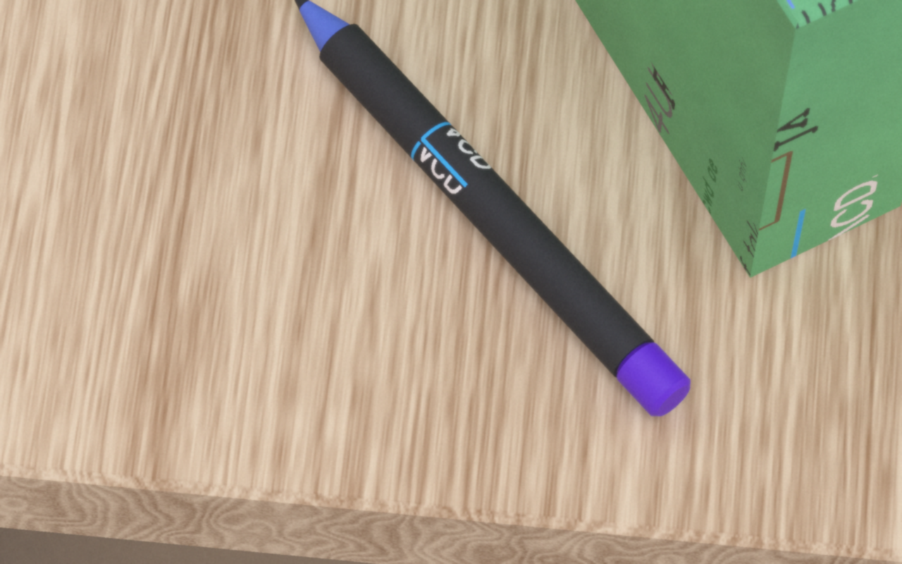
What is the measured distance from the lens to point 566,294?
770 millimetres

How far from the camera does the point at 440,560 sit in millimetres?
780

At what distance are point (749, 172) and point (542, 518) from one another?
7.8 centimetres

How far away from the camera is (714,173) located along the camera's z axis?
77.4cm

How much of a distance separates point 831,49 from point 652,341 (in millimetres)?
85

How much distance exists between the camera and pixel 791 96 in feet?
2.358

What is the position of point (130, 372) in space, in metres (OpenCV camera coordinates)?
(-0.063, 0.018, 0.772)

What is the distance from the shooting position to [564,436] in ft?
2.516

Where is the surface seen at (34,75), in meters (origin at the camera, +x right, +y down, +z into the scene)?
(-0.085, -0.042, 0.801)

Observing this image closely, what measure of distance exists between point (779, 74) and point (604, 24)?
9.1 cm

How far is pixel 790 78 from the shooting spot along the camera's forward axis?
28.02 inches

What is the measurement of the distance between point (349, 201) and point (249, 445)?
5.7cm

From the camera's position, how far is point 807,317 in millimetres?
779

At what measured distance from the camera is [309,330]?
2.548 feet

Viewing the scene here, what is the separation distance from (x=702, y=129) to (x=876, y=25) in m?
0.066

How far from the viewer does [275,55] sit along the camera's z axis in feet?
2.639

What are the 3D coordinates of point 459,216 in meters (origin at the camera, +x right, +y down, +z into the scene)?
(0.002, -0.013, 0.788)

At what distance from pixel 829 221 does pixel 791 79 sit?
0.072 metres
